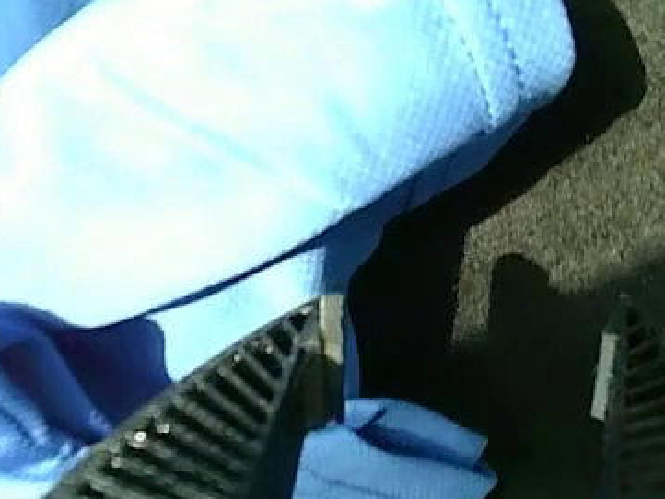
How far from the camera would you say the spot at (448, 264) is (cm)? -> Estimated at 18.9cm.
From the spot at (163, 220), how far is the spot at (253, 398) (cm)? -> It's about 7.5cm.
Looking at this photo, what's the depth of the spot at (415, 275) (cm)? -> 19.1cm or so.
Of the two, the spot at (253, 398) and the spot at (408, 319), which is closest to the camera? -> The spot at (253, 398), it seems.
